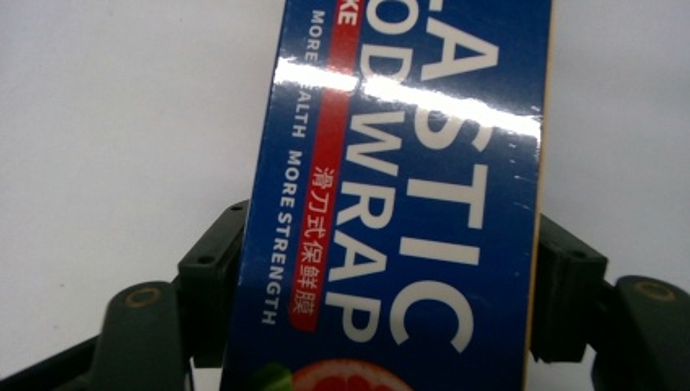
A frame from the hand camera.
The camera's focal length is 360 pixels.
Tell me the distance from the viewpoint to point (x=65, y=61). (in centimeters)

Maybe 13.1 centimeters.

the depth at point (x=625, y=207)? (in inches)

Looks like 4.5 inches.

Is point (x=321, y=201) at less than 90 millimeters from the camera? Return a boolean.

True

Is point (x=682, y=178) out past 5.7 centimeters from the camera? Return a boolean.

True

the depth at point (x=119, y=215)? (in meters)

Depth: 0.123 meters.

